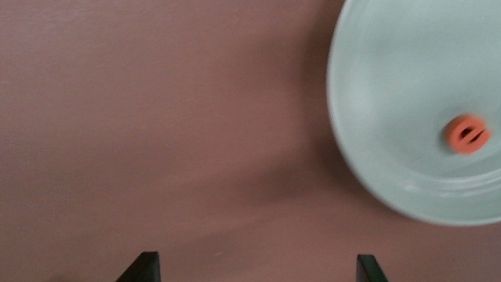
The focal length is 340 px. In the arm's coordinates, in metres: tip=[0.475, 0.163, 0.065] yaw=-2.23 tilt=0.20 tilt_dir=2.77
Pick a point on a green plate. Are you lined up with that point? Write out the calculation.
Green plate: pixel (450, 26)
Where the gripper would land: (260, 194)
Offset right in the image: about 0.117 m
Offset up in the image: about 0.107 m
Image right, in the arm's axes = (cos(yaw), sin(yaw)) = (cos(-2.23), sin(-2.23)) = (-0.612, -0.790)
Image up, in the arm's axes = (-sin(yaw), cos(yaw)) = (0.790, -0.612)
Move = offset right * image right + offset up * image up = 0.117 * (-0.612, -0.790) + 0.107 * (0.790, -0.612) = (0.013, -0.158) m
New position = tip + move = (0.475, 0.163) + (0.013, -0.158) = (0.488, 0.005) m
Length of the move = sqrt(0.013^2 + (-0.158)^2) = 0.159 m
Lined up (within 0.02 m)? 0.159 >= 0.02, so no
